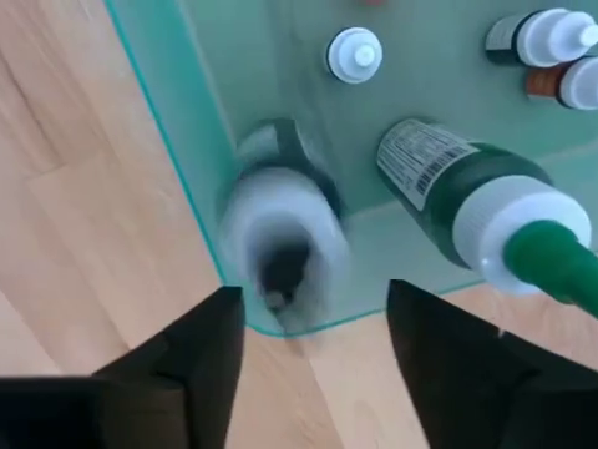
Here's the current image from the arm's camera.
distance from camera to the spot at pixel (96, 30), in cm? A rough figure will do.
15

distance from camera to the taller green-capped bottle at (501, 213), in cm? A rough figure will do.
9

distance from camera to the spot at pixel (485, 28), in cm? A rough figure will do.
16

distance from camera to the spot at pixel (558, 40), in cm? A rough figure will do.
14

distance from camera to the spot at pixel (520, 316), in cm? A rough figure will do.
22

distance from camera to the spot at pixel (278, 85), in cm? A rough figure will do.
17

